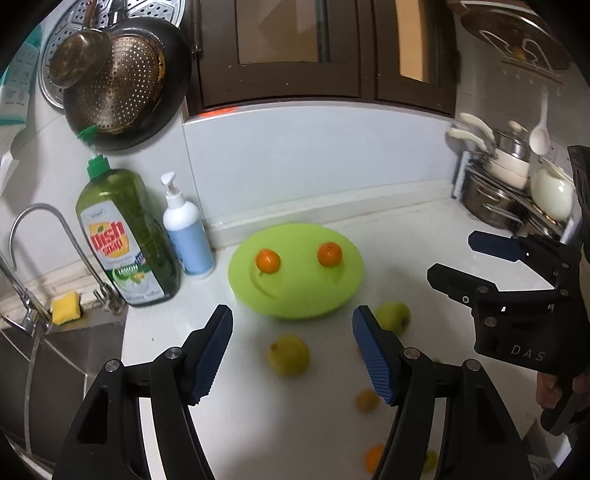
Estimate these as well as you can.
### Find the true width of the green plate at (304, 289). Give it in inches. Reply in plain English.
I'd say 8.7 inches.

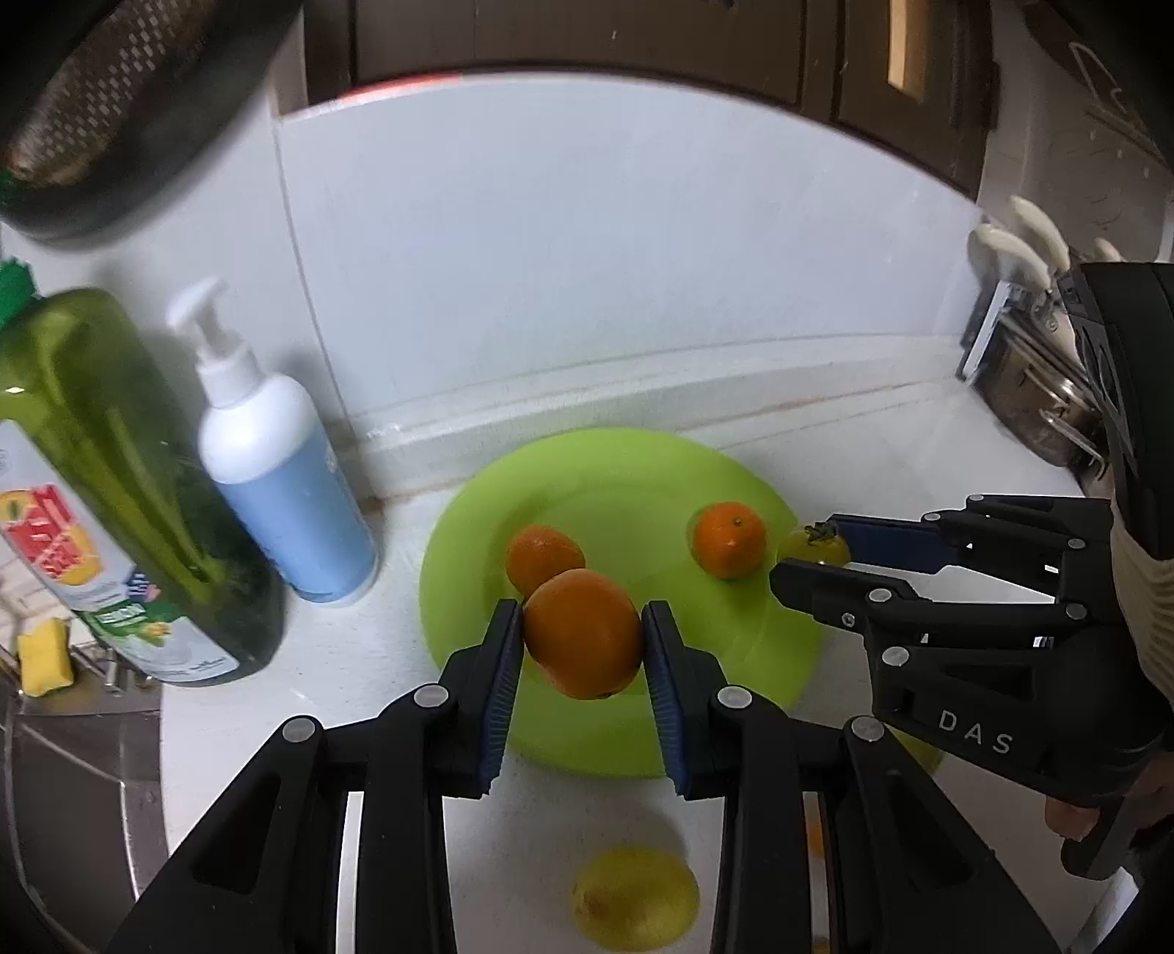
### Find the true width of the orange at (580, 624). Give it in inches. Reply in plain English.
I'd say 1.1 inches.

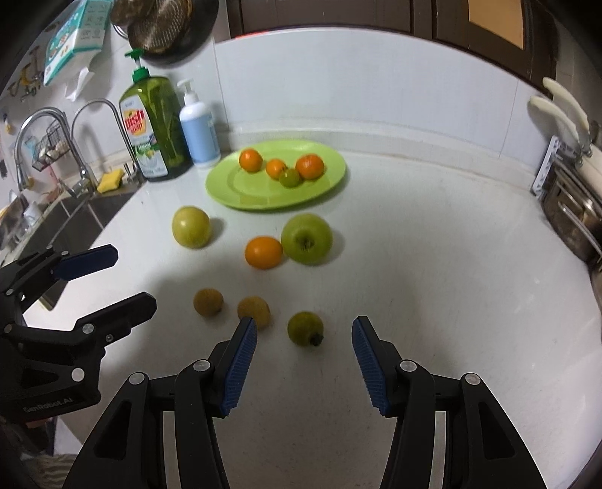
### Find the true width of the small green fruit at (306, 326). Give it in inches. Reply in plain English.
I'd say 1.1 inches.

